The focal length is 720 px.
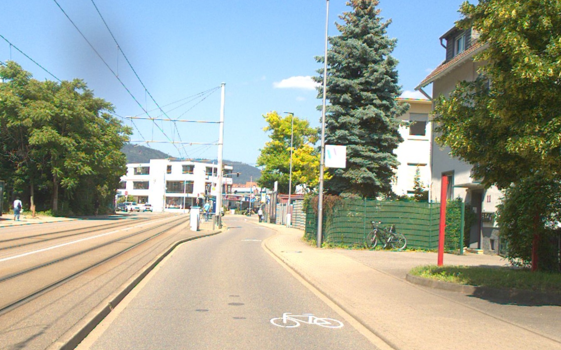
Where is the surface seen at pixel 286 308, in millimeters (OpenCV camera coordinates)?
(86, 1972, 11124)

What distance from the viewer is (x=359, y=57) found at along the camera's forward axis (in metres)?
35.5

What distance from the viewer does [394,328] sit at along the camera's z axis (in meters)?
9.17

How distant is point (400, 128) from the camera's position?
41.3 meters

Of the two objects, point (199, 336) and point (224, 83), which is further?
point (224, 83)

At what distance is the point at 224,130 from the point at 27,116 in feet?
62.7

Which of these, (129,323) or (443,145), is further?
(443,145)

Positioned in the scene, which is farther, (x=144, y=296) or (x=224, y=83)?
(x=224, y=83)

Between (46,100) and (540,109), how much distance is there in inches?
2253

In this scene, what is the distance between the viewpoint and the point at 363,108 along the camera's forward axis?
1406 inches

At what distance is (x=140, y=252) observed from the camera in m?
21.5

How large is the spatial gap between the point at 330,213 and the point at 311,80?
10285 mm

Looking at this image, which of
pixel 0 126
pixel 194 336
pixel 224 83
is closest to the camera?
pixel 194 336

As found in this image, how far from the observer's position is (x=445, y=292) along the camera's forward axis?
516 inches

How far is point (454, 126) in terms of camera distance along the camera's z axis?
13566 mm

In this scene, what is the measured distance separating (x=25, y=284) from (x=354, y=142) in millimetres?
24968

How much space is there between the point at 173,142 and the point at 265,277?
1484 inches

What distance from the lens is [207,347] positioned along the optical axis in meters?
7.88

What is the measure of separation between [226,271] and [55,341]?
10.3 m

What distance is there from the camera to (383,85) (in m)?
35.3

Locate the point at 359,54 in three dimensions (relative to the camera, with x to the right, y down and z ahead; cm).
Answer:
(376, -551, 3524)

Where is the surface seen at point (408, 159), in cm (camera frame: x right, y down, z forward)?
(718, -82, 4124)

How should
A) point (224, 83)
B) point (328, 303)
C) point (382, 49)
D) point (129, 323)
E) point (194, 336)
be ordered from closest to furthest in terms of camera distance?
point (194, 336) → point (129, 323) → point (328, 303) → point (382, 49) → point (224, 83)
